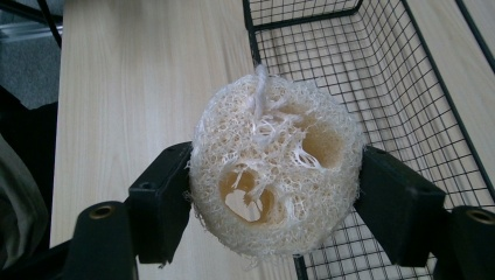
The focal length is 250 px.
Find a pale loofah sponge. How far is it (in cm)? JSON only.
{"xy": [276, 163], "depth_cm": 7.1}
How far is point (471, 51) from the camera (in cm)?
29.9
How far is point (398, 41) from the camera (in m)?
0.308
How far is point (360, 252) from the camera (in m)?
0.242
